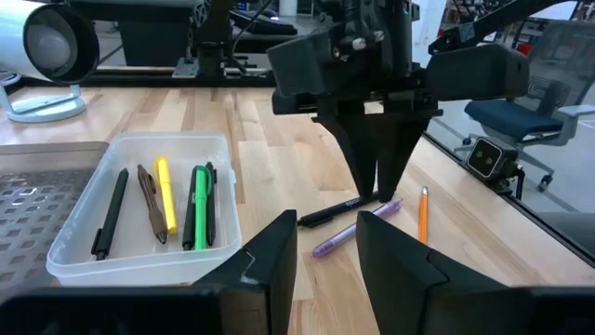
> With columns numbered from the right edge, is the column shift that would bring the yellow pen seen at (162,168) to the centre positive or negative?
negative
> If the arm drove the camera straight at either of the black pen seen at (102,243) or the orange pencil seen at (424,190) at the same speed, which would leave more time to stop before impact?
the orange pencil
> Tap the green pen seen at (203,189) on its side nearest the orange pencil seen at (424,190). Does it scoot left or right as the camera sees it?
left
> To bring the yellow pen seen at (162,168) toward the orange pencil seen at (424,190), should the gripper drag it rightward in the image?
yes
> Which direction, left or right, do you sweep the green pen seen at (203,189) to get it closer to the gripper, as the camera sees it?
right
